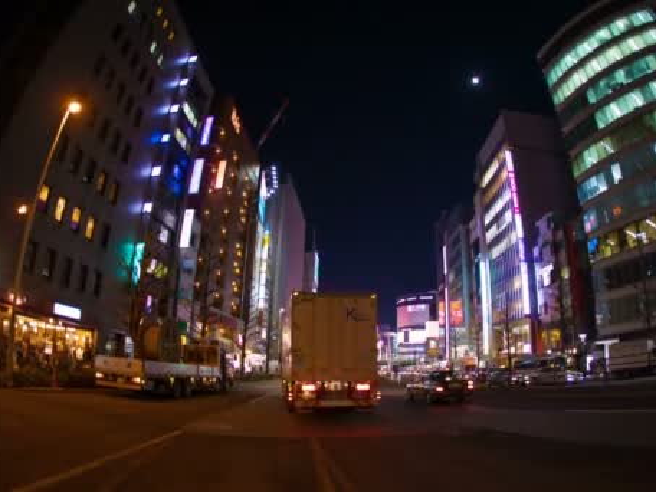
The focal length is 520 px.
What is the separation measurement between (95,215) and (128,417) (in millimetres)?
32562

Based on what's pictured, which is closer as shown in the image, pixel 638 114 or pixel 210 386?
pixel 210 386

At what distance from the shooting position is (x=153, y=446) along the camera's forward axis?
10573 millimetres

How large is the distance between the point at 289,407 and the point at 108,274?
1291 inches

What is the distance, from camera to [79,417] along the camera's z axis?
14.6 m

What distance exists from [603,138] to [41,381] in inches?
2488

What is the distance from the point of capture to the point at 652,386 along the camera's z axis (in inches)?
757

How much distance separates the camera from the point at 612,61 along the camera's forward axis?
2460 inches

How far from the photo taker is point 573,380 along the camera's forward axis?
38.0 m

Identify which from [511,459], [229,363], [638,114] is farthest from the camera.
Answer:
[638,114]

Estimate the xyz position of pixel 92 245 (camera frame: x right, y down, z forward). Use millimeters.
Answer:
(-19375, -55, 44249)

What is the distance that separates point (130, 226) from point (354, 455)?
45.4 meters

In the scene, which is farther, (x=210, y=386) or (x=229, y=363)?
(x=229, y=363)

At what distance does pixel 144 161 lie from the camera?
52.6m

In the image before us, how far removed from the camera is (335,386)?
59.8 ft

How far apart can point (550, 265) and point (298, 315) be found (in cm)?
6880

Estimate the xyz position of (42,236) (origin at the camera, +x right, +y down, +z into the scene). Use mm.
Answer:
(-19584, -640, 37030)

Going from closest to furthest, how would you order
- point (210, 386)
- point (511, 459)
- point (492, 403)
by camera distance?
1. point (511, 459)
2. point (492, 403)
3. point (210, 386)

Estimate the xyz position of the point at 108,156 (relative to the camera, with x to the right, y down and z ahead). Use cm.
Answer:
(-1865, -767, 4558)

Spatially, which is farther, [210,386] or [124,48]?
[124,48]

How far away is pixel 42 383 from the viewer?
23.6 metres

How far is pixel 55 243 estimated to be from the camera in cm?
3869

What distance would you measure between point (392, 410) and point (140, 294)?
65.4ft
